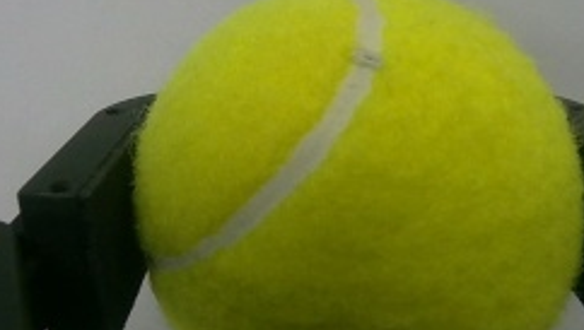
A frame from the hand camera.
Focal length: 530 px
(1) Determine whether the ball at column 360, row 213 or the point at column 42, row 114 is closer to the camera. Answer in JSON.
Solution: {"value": "ball at column 360, row 213"}
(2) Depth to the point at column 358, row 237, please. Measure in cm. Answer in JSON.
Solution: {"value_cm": 6.2}
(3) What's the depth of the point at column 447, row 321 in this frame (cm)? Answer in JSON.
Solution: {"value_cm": 6.4}
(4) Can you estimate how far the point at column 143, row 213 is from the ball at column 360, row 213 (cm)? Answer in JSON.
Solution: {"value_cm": 3.5}
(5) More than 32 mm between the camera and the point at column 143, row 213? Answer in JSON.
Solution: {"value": true}
